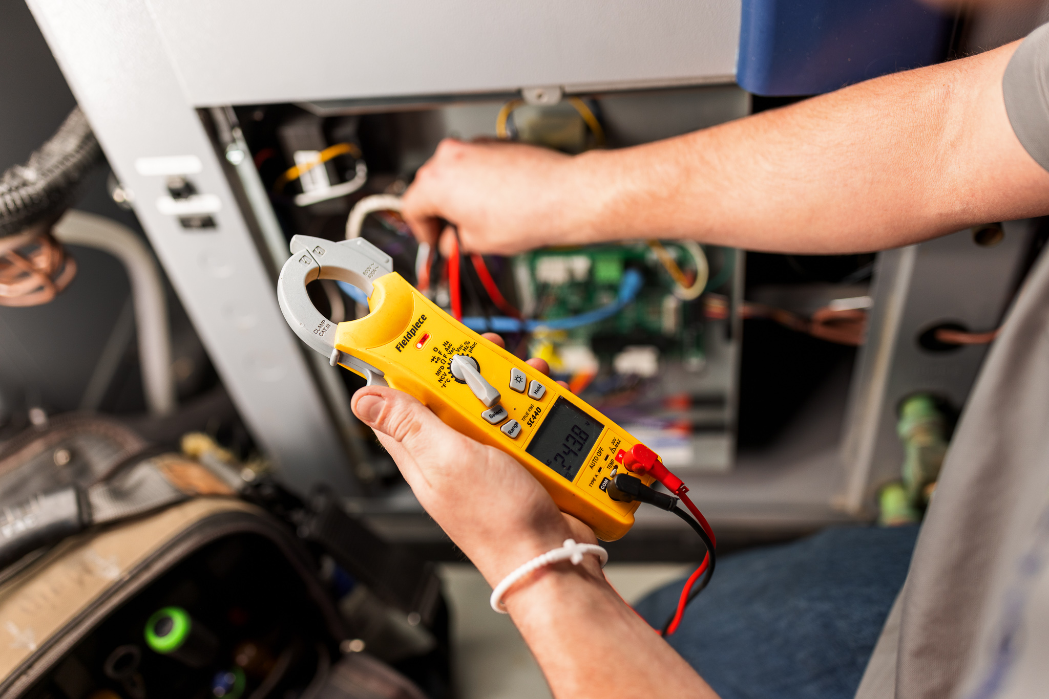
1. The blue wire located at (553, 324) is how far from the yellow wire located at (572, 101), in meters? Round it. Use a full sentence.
Measured point to point, the yellow wire located at (572, 101) and the blue wire located at (553, 324) are 0.20 m apart.
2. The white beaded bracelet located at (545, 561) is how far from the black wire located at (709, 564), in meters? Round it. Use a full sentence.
Measured point to point, the black wire located at (709, 564) and the white beaded bracelet located at (545, 561) are 0.11 m apart.
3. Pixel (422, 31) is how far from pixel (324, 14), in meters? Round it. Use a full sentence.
Measured point to point, pixel (324, 14) and pixel (422, 31) are 0.06 m apart.
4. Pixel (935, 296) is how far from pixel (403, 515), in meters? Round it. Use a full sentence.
Measured point to point, pixel (403, 515) and pixel (935, 296) are 0.54 m apart.
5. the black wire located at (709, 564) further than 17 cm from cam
yes
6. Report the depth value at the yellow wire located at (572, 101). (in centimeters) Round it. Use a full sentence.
The yellow wire located at (572, 101) sits 56 cm from the camera.
